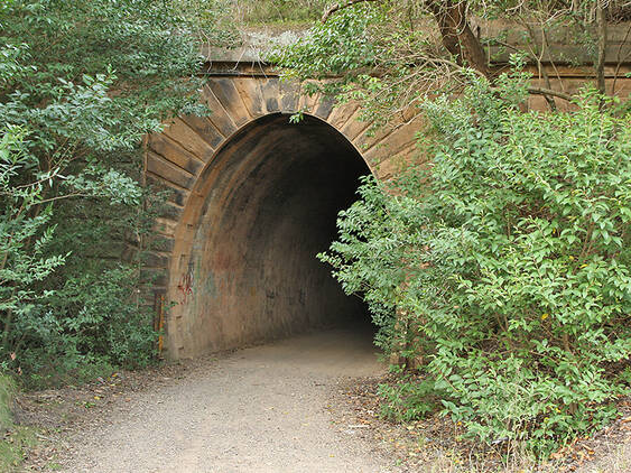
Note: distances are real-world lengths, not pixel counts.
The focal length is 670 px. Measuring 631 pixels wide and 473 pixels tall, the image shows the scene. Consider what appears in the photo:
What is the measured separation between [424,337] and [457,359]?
1.77m

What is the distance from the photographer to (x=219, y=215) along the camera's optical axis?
10667 millimetres

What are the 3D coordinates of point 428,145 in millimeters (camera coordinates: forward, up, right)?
(6694, 920, 1140)

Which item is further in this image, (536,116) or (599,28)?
(599,28)

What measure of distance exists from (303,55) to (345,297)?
1005 cm

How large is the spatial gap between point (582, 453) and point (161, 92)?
6205 mm

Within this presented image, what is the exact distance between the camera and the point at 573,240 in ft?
15.5

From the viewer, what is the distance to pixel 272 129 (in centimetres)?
1023

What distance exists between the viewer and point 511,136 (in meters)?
5.21

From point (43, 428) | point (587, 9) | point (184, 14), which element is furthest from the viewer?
point (184, 14)

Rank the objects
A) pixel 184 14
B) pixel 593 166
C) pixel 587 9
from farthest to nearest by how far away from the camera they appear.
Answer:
pixel 184 14, pixel 587 9, pixel 593 166

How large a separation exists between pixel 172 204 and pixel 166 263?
2.82 ft

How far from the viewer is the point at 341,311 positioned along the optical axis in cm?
1655

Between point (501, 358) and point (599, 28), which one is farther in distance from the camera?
point (599, 28)

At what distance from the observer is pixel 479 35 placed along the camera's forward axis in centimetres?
837

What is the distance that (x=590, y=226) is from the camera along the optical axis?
5.05 metres

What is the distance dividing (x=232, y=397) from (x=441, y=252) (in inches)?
144

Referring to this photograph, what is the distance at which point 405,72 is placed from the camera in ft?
24.0

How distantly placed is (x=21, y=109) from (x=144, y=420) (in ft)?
10.6

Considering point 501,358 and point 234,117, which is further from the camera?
point 234,117

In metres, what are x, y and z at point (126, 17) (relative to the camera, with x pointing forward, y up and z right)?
(7.32, 2.39, -2.07)

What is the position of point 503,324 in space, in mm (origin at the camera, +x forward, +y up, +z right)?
(5596, -742, 1588)

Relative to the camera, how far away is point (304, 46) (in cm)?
762
